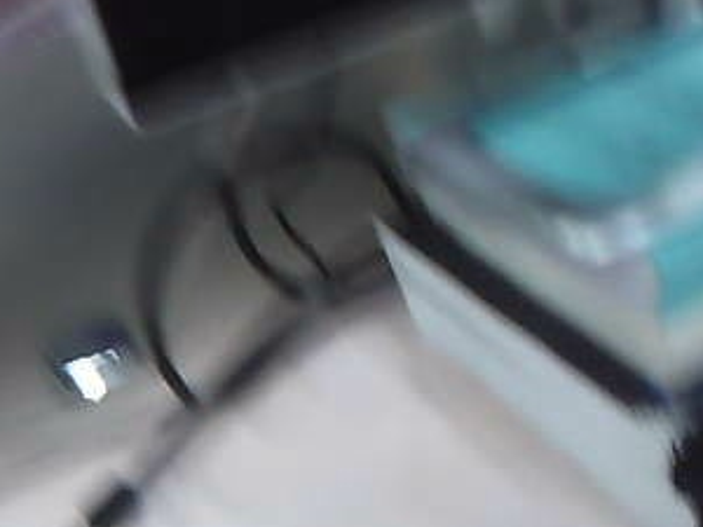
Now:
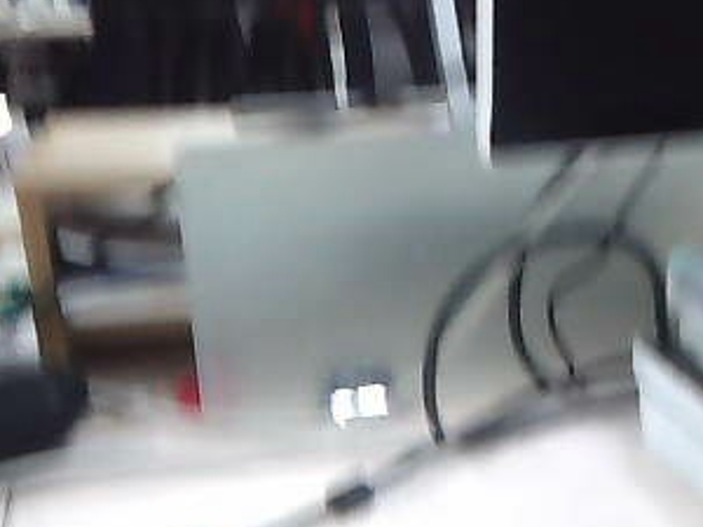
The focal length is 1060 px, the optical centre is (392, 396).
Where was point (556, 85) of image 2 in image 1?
[186, 14]
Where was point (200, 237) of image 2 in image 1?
out of view
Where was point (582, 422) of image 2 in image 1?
[348, 324]
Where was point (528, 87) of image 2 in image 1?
[151, 27]
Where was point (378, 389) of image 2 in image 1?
[111, 356]
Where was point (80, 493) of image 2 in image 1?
out of view
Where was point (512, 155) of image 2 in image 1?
[161, 109]
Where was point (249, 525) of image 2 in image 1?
out of view
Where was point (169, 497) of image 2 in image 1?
out of view
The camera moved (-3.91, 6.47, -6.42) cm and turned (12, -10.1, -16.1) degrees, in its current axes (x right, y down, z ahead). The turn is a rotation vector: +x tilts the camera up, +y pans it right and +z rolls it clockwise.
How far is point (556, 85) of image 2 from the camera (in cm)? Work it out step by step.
In image 1: (186, 14)
Lens distortion: small
Corrected for the turn = (186, 14) rotated by (-12, 10.1, 16.1) degrees = (456, 237)
Parallax in y = 237 - 85 = 152 px
Pixels from centre = 237 - 396 = -159 px
Depth = (focal length * move down - pixels from centre * move ahead) / parallax = (1060 * 6.47 - (-159) * (-6.42)) / 152 = (6858.2 - 1020.78) / 152 = 5837.42 / 152 = 38.4 cm
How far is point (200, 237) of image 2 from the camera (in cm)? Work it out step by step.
In image 1: out of view, so can't triangulate
Estimated depth: about 54.9 cm
